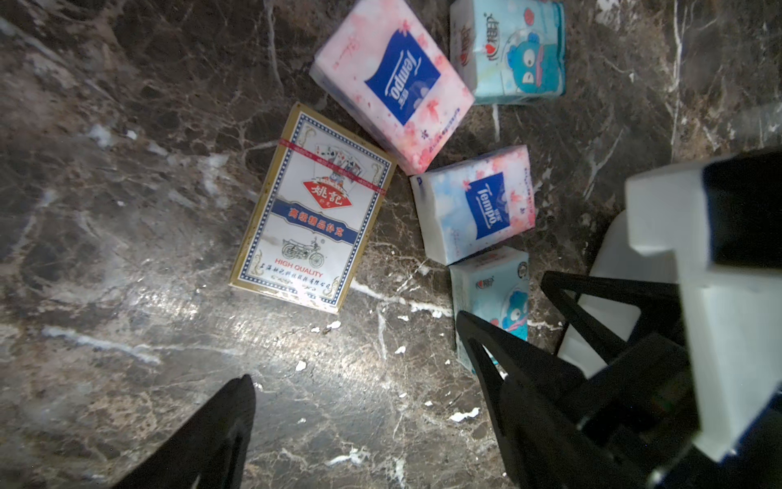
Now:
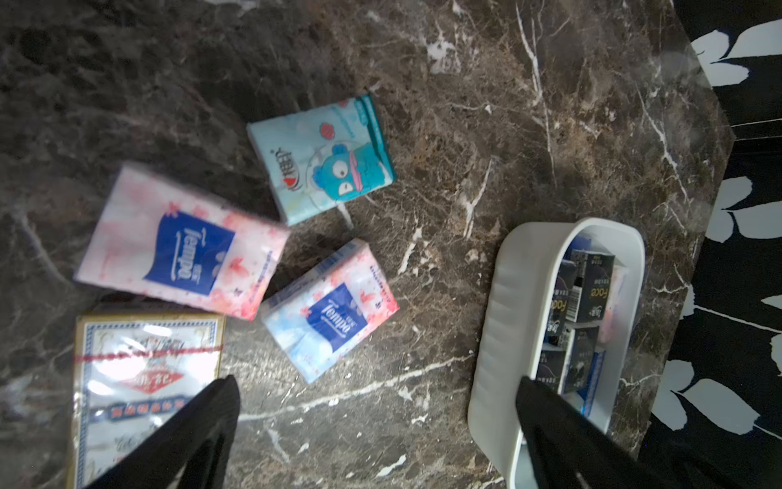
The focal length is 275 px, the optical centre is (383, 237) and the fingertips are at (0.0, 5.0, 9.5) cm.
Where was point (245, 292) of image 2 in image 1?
[430, 138]
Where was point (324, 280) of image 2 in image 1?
[487, 162]
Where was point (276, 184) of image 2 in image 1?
[478, 48]
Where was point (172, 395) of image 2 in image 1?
[336, 220]
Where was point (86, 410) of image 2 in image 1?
[273, 198]
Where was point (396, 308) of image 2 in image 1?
[533, 224]
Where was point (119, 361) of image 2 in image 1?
[311, 162]
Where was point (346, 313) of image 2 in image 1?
[495, 205]
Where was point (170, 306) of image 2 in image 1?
[360, 132]
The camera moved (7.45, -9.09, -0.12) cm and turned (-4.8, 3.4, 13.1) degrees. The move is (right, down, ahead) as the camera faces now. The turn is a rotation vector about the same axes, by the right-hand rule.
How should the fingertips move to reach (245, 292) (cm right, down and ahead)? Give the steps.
Match in image 1: (430, 138)
Lens distortion: small
Without the rotation = (430, 138) rotated by (4.8, -3.4, -13.1) degrees = (388, 105)
Shift in y = 105 − 292 = -187 px
Pixels from centre = 105 − 237 = -132 px
Depth = (focal length × move down − pixels from centre × move ahead) / shift = (275 × (-9.09) − (-132) × (-0.12)) / (-187) = (-2499.75 − 15.84) / (-187) = -2515.59 / (-187) = 13.5 cm
Right of the camera ≈ -6.8 cm
Down from the camera ≈ 2.5 cm
From the fingertips = (right, down, depth) − fingertips = (-6.8, 2.5, 13.5) − (0.0, 5.0, 9.5) = (-6.8, -2.5, 4.0) cm
Between the fingers? no
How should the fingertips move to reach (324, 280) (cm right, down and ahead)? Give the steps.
Match in image 1: (487, 162)
Lens distortion: small
Without the rotation = (487, 162) rotated by (4.8, -3.4, -13.1) degrees = (449, 118)
Shift in y = 118 − 280 = -162 px
Pixels from centre = 118 − 237 = -119 px
Depth = (focal length × move down − pixels from centre × move ahead) / shift = (275 × (-9.09) − (-119) × (-0.12)) / (-162) = (-2499.75 − 14.28) / (-162) = -2514.03 / (-162) = 15.5 cm
Right of the camera = (x − centre x) × depth / focal length = (324 − 383) × 15.5 / 275 = -3.3 cm
Down from the camera = (y − centre y) × depth / focal length = (280 − 237) × 15.5 / 275 = 2.4 cm
From the fingertips = (right, down, depth) − fingertips = (-3.3, 2.4, 15.5) − (0.0, 5.0, 9.5) = (-3.3, -2.6, 6.0) cm
Between the fingers? no
